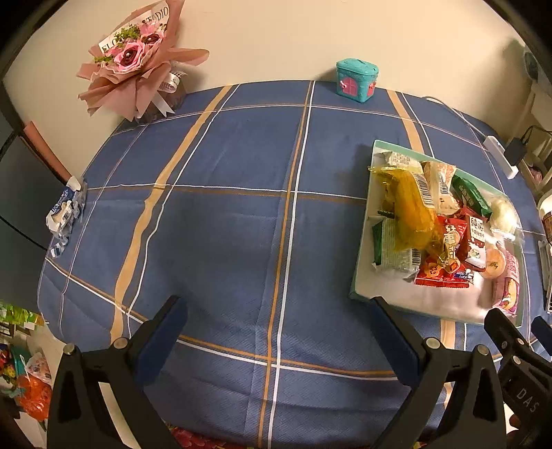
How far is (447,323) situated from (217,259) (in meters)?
0.293

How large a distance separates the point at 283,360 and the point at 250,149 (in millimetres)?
306

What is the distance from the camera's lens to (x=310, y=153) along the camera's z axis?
1.003ft

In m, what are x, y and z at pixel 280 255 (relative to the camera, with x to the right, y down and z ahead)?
(0.006, 0.021, 0.240)

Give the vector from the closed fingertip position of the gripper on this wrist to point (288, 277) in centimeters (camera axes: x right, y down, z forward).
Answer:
(1.5, 0.9, 9.7)

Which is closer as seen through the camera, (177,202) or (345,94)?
(177,202)

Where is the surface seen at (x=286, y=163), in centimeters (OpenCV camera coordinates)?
(1.7, -10.9, 30.2)

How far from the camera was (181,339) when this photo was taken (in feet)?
0.682

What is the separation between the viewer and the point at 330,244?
0.238m

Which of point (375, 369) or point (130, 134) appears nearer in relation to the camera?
point (375, 369)

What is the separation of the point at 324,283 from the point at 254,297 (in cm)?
7.7

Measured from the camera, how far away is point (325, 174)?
28.4 centimetres

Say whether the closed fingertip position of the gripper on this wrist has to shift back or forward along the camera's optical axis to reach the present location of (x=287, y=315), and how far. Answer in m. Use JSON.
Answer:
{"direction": "forward", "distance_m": 0.079}

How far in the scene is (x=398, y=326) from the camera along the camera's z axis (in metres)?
0.075

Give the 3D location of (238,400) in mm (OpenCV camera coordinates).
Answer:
(-38, 171, 172)

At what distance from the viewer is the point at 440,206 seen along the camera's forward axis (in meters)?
0.208

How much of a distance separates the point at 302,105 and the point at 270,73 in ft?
0.608

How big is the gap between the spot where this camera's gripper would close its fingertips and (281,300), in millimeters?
92

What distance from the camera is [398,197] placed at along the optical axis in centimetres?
17.7

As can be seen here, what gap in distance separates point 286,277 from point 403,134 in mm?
335

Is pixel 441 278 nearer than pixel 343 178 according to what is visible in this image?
Yes

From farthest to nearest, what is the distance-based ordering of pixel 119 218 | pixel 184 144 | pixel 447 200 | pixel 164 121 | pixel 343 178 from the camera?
pixel 164 121, pixel 184 144, pixel 119 218, pixel 343 178, pixel 447 200

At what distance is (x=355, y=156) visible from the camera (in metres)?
0.293

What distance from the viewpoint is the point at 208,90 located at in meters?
0.481

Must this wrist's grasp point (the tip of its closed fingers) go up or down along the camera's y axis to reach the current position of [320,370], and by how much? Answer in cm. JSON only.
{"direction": "down", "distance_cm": 9.8}

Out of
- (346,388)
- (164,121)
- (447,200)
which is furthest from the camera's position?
(164,121)

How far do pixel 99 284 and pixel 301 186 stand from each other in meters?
0.354
